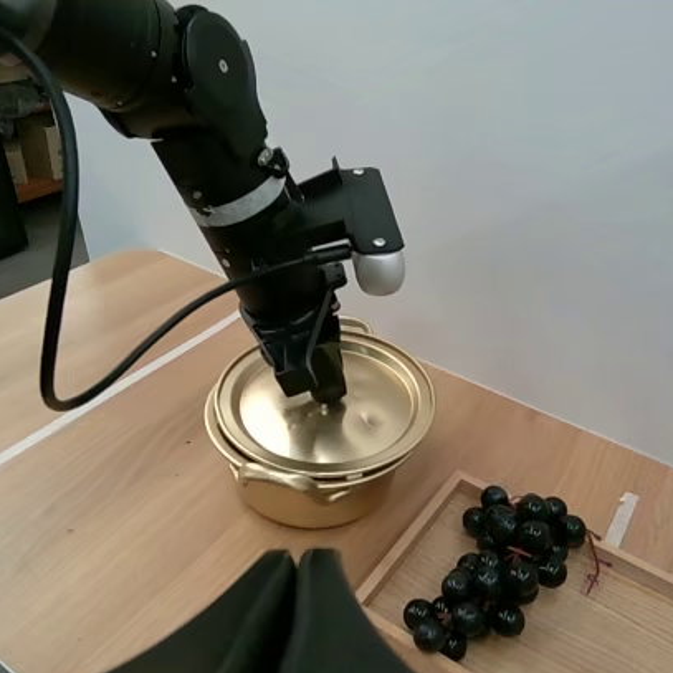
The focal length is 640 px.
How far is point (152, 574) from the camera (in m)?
0.45
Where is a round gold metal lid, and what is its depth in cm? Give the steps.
Location: (359, 434)
Endpoints: (220, 426), (432, 388)
Size in the image = √((432 − 220)² + (426 − 388)²) = 215 px
True size ≈ 16.6 cm
Distance from the camera = focal length × true size ÷ size in the image = 640 × 16.6 ÷ 215 = 49.4 cm
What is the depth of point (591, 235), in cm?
51.6
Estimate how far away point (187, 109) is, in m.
0.30
